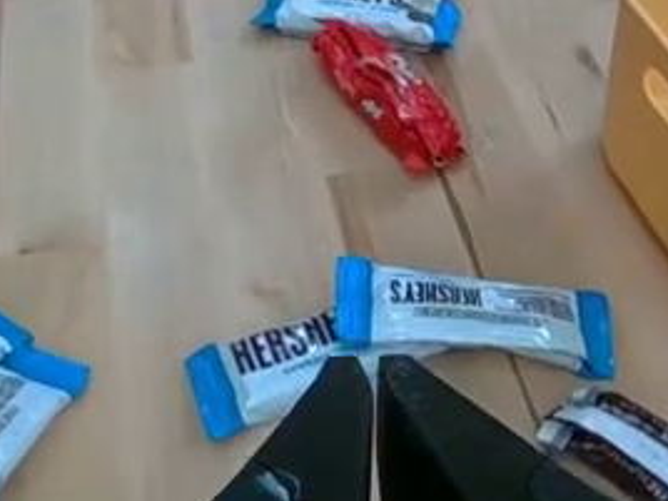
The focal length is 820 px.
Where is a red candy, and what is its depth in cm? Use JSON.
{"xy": [390, 93], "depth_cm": 32.8}
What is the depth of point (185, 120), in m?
0.342
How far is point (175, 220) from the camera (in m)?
0.312
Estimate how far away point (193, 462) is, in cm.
25.6
